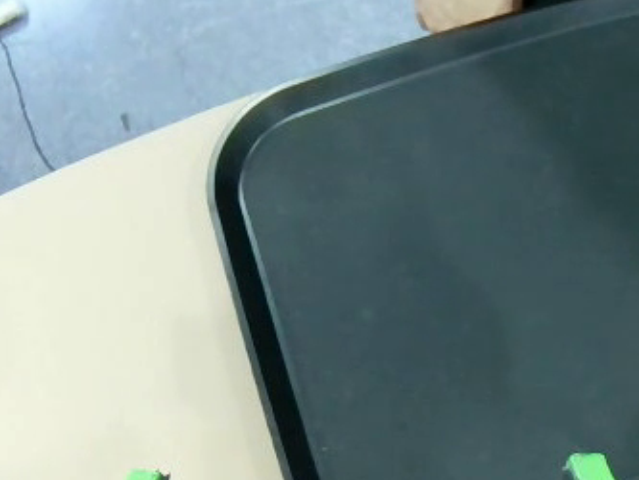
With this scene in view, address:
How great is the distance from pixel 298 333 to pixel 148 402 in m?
0.09

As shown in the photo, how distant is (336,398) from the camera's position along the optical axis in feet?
1.05

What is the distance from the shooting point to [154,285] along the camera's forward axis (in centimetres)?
36.0

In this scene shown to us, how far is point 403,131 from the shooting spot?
362mm

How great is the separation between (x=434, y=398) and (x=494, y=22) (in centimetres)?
20.8

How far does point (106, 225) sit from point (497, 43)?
9.47 inches

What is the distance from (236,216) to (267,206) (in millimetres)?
17

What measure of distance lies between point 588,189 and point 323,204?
13.6 centimetres

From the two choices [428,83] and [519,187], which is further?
[428,83]

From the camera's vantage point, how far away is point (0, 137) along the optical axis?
5.042 feet

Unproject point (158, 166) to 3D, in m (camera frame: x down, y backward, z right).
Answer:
(-0.042, -0.384, -0.091)

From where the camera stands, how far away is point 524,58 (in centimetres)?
36.7

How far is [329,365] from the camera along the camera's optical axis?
32.6cm

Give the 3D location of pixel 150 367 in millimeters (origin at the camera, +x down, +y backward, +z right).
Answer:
(64, -345, -87)

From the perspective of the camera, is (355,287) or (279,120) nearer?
(355,287)

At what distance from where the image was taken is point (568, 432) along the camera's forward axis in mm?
296

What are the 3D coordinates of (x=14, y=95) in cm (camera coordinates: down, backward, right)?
(-36.0, -156.9, -74.6)

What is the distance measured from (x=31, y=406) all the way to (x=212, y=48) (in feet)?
4.16

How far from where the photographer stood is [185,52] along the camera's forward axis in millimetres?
1514

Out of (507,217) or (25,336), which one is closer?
(507,217)

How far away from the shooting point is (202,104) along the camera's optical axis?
145.9 cm
